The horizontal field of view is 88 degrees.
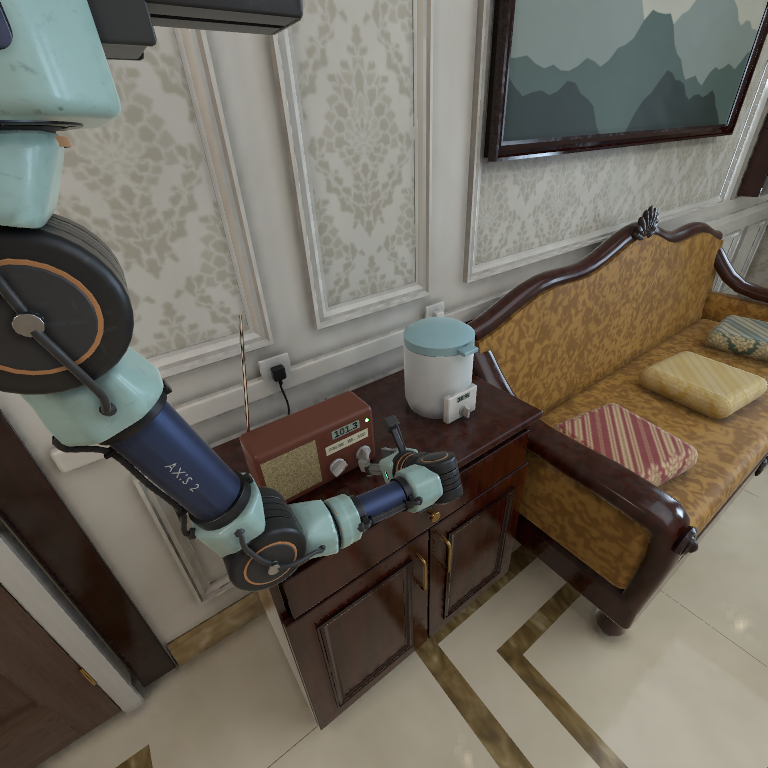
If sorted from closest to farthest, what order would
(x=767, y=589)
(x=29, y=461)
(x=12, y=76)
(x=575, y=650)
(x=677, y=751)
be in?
(x=12, y=76), (x=29, y=461), (x=677, y=751), (x=575, y=650), (x=767, y=589)

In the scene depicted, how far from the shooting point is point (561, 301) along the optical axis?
60.29 inches

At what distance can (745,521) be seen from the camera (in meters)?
1.70

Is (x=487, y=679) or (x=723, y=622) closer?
(x=487, y=679)

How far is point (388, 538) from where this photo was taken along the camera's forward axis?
3.019 ft

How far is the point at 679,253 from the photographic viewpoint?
6.568 ft

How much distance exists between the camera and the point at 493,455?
3.463ft

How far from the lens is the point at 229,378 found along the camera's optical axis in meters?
1.04

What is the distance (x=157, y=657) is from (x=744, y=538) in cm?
225.4

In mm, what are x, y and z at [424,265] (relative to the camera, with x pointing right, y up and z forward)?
(128, 375, 1254)

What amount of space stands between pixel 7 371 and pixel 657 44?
212.2cm

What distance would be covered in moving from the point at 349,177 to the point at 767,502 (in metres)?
2.23

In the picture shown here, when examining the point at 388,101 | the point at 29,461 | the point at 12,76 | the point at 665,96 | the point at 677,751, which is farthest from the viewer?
the point at 665,96

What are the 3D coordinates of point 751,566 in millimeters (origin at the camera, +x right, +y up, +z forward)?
(1420, -705, 1530)

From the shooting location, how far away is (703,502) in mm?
1269

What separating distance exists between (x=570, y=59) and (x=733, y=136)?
1.69m

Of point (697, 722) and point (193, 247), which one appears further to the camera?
point (697, 722)

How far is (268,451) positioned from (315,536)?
1.000ft

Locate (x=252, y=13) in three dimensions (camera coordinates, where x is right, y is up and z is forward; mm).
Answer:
(-92, 259, 277)

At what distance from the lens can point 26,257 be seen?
24.0 centimetres

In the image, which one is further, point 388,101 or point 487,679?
point 487,679

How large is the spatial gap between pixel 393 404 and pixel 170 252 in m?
0.68

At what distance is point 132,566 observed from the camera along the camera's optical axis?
1099mm
